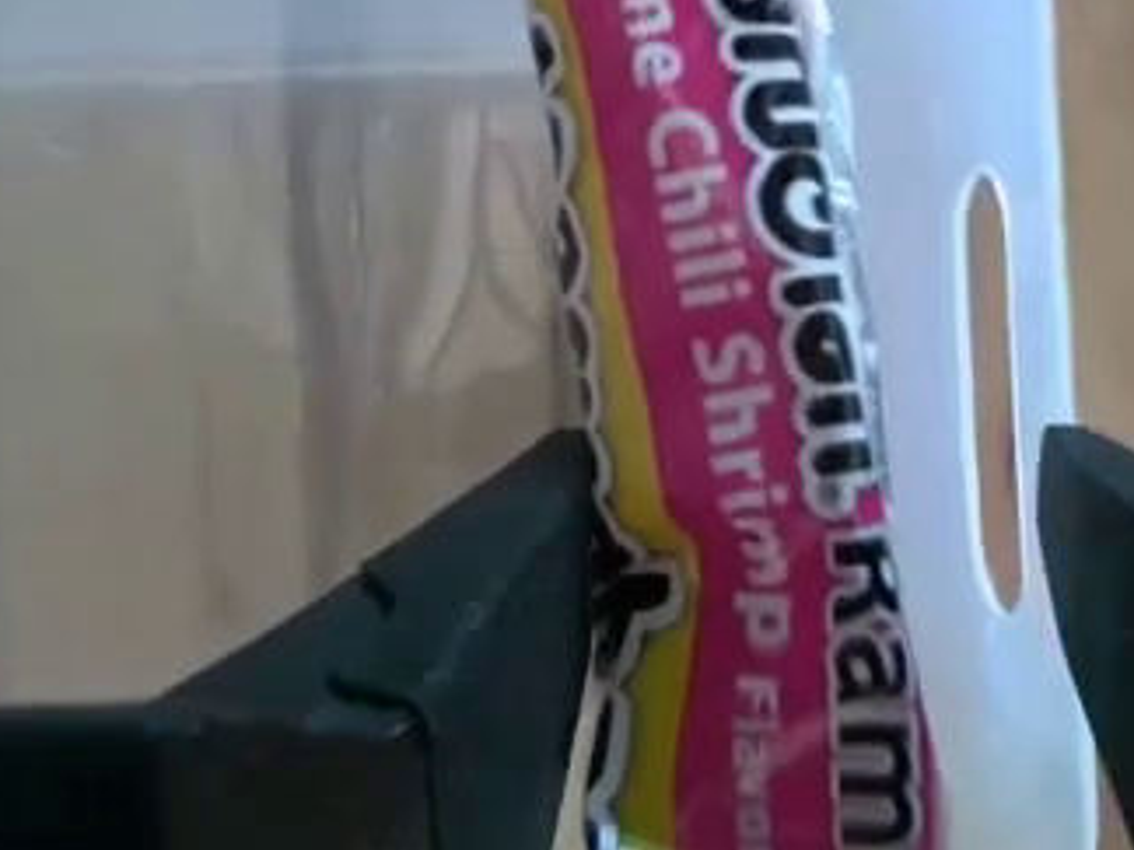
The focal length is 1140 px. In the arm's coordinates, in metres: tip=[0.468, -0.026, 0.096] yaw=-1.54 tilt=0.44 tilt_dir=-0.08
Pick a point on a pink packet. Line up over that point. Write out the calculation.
Pink packet: pixel (687, 316)
Where the gripper would land: (838, 472)
Offset right in the picture ≈ -0.015 m
Offset up in the picture ≈ 0.014 m
Picture right, in the arm's axes = (cos(yaw), sin(yaw)) = (cos(-1.54), sin(-1.54)) = (0.031, -1.000)
Picture up, in the arm's axes = (-sin(yaw), cos(yaw)) = (1.000, 0.031)
Move = offset right × picture right + offset up × picture up = -0.015 × (0.031, -1.000) + 0.014 × (1.000, 0.031) = (0.014, 0.015) m
Target = tip + move = (0.468, -0.026) + (0.014, 0.015) = (0.482, -0.011) m
Distance to move = √(0.014² + 0.015²) = 0.021 m
Lined up to begin with (within 0.02 m)? 0.021 ≥ 0.02, so no
